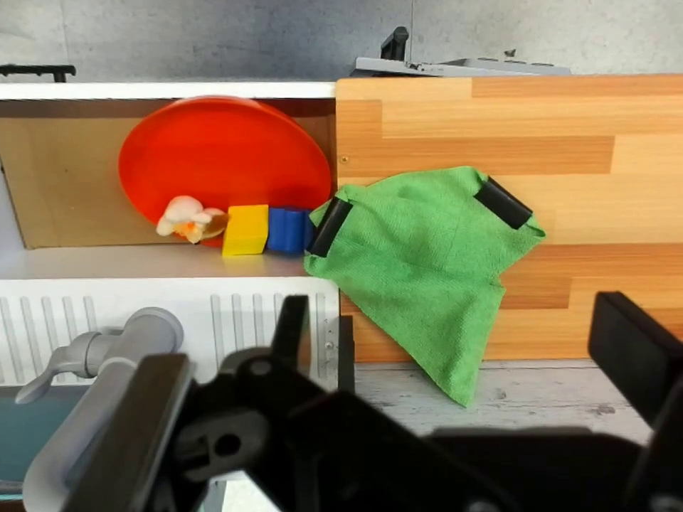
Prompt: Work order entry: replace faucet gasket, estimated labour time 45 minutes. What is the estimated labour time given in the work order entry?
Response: The estimated labour time is 45 minutes.

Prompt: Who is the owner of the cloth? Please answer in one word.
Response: Unknown

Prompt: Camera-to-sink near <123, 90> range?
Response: Around 48.9 centimeters

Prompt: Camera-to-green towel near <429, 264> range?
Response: Around 45.3 centimeters

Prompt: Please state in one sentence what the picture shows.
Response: The picture shows a toy-like kitchen setup viewed from above, with a green cloth on a wooden surface, a sink with a grey faucet, and a compartment holding a red oval object and several small items.

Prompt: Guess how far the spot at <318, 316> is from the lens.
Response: Around 48.8 centimeters

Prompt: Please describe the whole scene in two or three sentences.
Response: A green cloth lies on a wooden surface at the right, with two dark pieces resting on or attached to it. At the left, a compartment contains a red oval object, a yellow block, a blue block and a small pale item, with a white sink and grey faucet below it. Dark gripper parts occupy the lower part of the view.

